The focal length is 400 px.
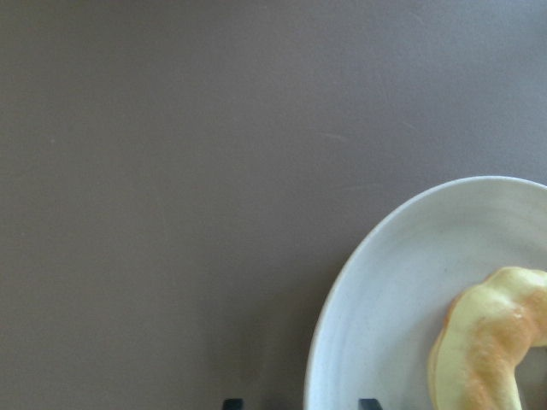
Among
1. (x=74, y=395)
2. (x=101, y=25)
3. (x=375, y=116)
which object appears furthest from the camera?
(x=375, y=116)

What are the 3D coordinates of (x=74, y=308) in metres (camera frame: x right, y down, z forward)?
(-0.080, 0.041, 0.161)

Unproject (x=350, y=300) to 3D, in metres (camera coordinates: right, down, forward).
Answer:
(0.034, 0.041, 0.177)

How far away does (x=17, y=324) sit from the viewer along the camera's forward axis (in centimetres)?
15.5

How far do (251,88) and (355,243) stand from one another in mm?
91

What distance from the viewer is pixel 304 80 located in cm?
20.2

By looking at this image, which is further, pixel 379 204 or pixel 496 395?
pixel 379 204

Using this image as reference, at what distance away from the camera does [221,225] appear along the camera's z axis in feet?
0.591

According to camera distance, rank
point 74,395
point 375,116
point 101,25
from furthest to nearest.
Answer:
point 375,116
point 101,25
point 74,395

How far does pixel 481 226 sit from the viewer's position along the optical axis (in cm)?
20.2

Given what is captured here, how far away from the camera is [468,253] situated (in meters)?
0.203

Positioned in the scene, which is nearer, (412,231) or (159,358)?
(159,358)

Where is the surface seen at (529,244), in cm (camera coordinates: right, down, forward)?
(13.2, 1.9, 20.5)

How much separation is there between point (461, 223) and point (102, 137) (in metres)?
0.175

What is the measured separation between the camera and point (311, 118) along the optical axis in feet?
0.656

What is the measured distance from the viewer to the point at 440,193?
188 millimetres

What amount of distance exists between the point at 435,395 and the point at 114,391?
0.138 meters

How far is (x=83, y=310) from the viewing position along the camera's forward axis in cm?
16.1

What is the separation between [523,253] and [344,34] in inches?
5.85

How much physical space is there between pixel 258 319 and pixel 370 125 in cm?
11.3

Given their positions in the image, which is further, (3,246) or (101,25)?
(101,25)

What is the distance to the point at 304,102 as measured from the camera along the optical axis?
0.200 meters
